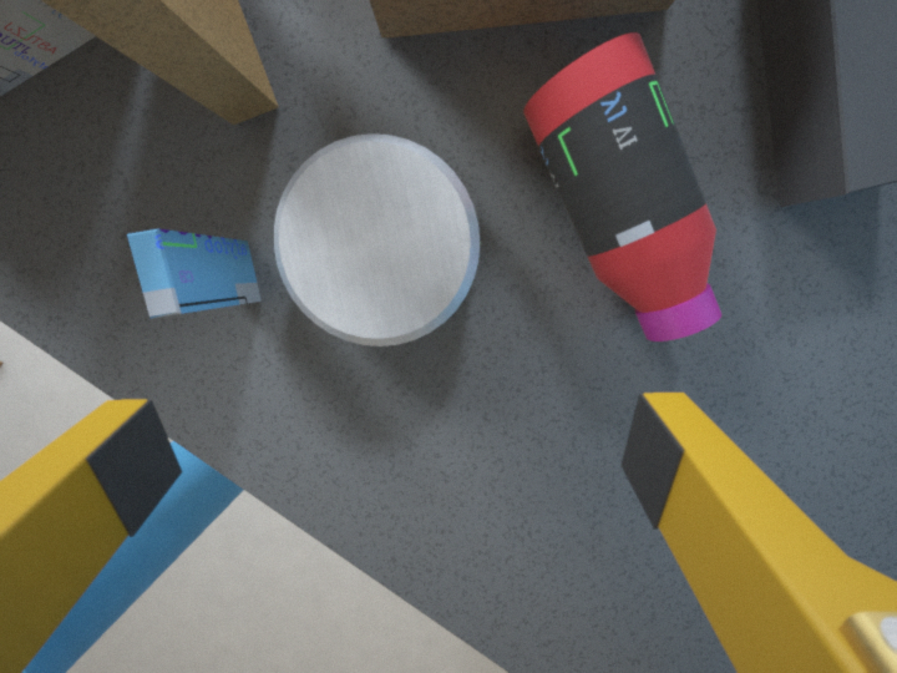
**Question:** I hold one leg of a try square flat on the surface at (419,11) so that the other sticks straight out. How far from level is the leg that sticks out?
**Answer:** 0 deg

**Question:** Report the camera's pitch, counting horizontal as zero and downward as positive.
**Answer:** 81 deg

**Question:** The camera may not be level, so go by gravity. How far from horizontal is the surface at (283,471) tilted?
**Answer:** 0 deg

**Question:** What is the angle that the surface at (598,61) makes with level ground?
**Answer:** 5 deg

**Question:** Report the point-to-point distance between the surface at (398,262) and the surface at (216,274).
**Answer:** 8 centimeters

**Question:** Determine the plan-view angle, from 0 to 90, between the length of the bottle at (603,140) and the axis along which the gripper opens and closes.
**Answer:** 64 deg

